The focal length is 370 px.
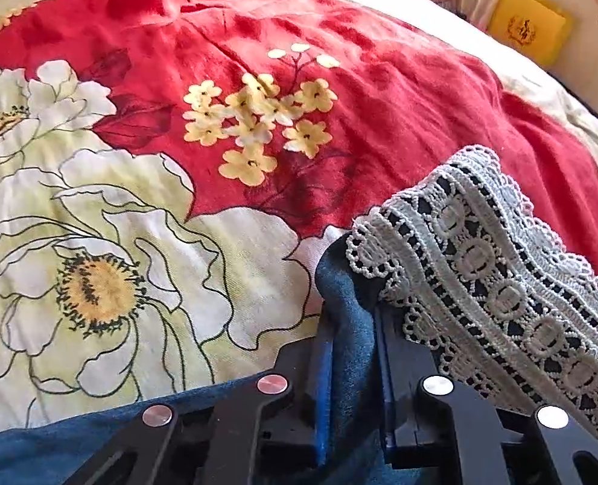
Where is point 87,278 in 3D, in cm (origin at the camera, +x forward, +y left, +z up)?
(14.3, 9.2, -1.6)

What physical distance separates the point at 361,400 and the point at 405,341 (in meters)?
0.03

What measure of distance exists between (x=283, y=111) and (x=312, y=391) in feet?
0.58

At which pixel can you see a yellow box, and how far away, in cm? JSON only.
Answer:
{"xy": [531, 24], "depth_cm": 100.7}

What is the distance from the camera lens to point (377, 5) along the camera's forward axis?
334 mm

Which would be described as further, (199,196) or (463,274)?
(199,196)

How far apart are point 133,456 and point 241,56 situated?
0.24 metres

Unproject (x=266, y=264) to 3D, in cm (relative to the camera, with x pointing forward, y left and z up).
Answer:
(15.6, 1.4, -0.9)

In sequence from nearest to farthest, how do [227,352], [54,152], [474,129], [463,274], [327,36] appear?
1. [463,274]
2. [227,352]
3. [54,152]
4. [474,129]
5. [327,36]

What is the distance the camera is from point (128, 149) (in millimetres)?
187

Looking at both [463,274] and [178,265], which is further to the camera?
[178,265]

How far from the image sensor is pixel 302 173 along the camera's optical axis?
0.18 metres

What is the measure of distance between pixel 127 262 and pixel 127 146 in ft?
0.24

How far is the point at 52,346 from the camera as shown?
4.85 inches

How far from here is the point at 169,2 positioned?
0.27 m

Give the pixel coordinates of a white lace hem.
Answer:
[534, 311]

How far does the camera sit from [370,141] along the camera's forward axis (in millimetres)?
191

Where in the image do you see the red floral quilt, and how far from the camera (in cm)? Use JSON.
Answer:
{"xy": [413, 94], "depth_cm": 21.6}

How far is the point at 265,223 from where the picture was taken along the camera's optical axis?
0.17m

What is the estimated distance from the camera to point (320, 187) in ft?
0.59
